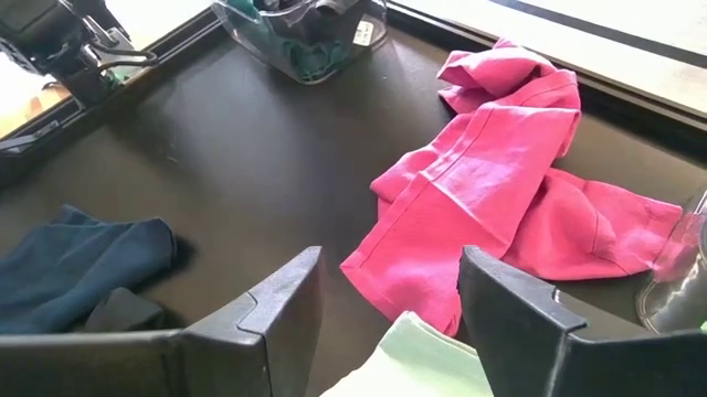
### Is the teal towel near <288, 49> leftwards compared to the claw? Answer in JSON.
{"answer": true}

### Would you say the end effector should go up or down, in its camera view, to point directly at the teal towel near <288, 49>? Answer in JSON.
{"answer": "up"}

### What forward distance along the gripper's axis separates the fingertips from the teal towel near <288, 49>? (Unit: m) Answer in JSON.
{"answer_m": 0.376}

